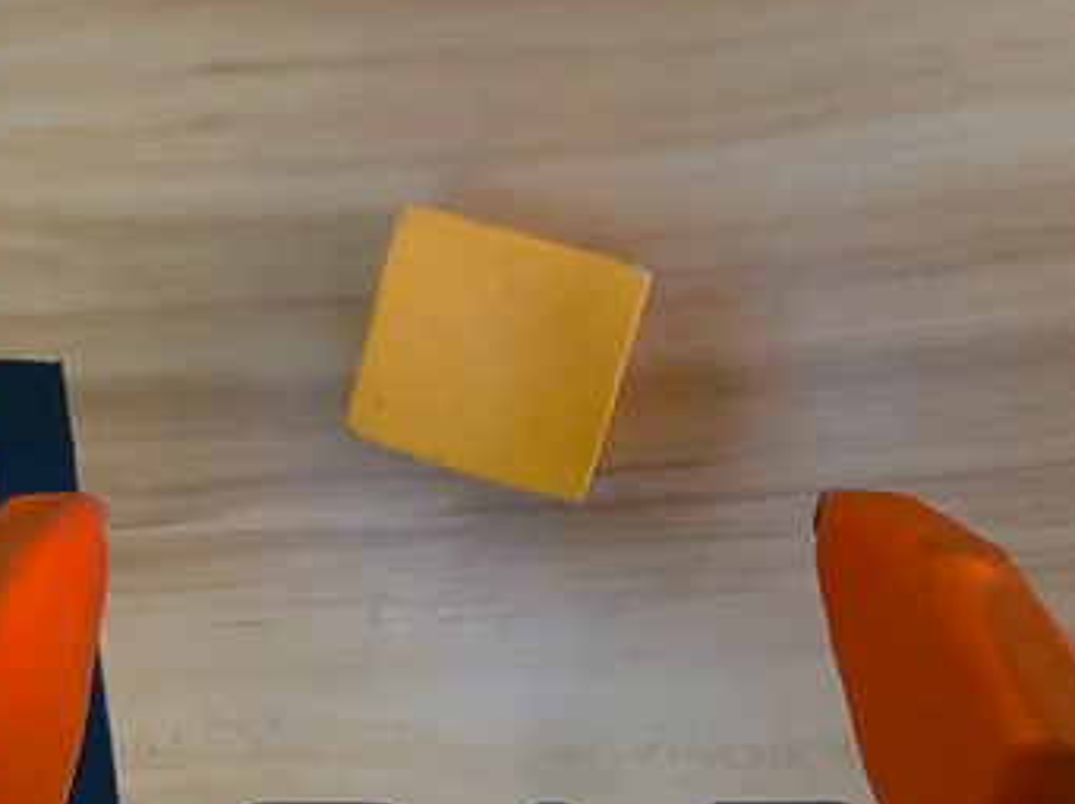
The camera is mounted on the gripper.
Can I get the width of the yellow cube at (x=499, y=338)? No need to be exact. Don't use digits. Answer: Four centimetres
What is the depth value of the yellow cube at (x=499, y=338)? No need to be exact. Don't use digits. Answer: Nineteen centimetres
